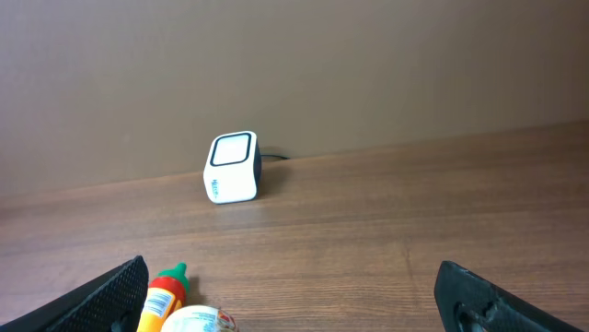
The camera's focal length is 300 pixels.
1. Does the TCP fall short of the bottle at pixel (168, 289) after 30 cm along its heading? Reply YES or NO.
NO
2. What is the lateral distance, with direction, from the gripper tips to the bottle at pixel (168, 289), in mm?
129 mm to the left
